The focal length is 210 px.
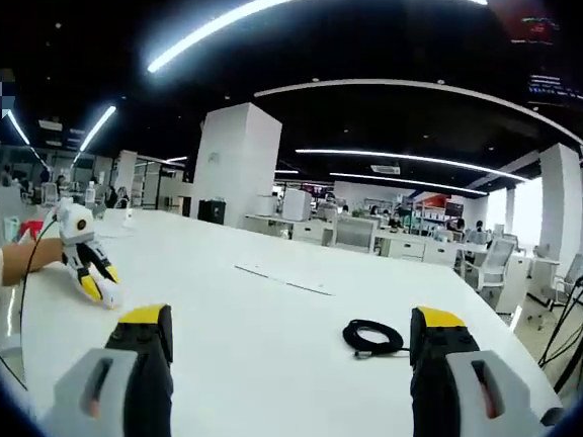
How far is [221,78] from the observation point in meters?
2.62

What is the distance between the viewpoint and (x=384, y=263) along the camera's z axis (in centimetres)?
84.7

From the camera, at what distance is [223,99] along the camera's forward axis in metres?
3.24

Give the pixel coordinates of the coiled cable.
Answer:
[371,338]

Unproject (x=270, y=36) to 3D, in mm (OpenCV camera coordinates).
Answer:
(-238, -2099, 1794)

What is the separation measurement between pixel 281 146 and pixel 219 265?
523.6cm

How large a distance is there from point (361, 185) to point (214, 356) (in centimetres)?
600.5

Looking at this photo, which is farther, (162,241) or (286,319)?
(162,241)

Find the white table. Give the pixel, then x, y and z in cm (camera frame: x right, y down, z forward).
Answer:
(259,325), at (-5.1, 17.1, 30.9)

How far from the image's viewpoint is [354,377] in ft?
0.65

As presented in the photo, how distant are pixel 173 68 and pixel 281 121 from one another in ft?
8.21

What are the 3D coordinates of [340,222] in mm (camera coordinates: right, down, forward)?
(517, 38, 2213)

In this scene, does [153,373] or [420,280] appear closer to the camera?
[153,373]

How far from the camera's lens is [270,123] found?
3.72 metres

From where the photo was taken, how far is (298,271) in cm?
62.7

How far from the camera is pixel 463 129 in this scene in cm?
268.3

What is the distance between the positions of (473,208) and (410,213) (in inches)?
91.43

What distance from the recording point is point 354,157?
521.3cm

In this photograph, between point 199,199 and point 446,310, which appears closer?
point 446,310
